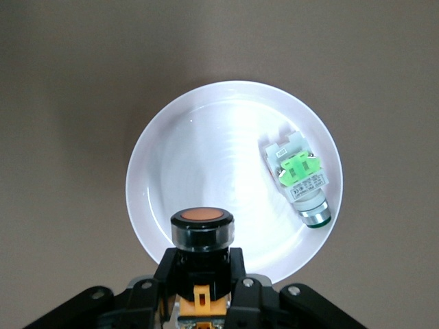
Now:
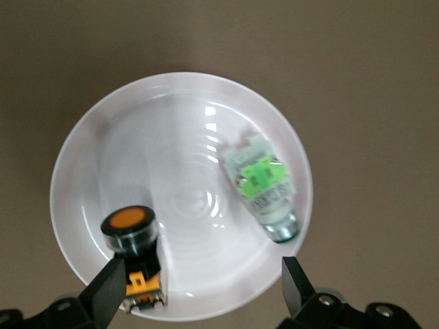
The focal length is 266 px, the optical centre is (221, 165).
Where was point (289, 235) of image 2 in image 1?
[321, 221]
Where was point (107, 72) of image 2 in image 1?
[169, 82]
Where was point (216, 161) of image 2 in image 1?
[258, 155]
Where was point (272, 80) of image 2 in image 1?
[308, 84]
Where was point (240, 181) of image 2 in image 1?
[280, 172]
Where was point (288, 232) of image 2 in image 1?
[321, 218]
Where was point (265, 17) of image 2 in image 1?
[302, 30]
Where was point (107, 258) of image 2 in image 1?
[166, 236]
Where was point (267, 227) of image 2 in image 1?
[303, 213]
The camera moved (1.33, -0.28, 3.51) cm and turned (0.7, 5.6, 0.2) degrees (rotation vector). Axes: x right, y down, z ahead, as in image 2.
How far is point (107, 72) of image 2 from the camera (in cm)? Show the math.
Same point in image 1: (169, 82)
Lens distortion: small
With the camera's turn undone = (169, 82) rotated by (-0.7, -5.6, -0.2) degrees = (141, 84)
Shift in x = 141 - 107 = 34 px
Pixels from centre = 141 - 221 = -80 px
Depth = (focal length * move right - pixels from centre * move ahead) / shift = (266 * 1.33 - (-80) * 3.51) / 34 = (353.78 - (-280.8)) / 34 = 634.58 / 34 = 18.7 cm
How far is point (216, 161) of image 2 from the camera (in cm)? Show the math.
Same point in image 1: (258, 155)
Lens distortion: small
With the camera's turn undone = (258, 155) rotated by (-0.7, -5.6, -0.2) degrees = (232, 158)
Shift in x = 232 - 216 = 16 px
Pixels from centre = 232 - 221 = 11 px
Depth = (focal length * move right - pixels from centre * move ahead) / shift = (266 * 1.33 - 11 * 3.51) / 16 = (353.78 - 38.61) / 16 = 315.17 / 16 = 19.7 cm
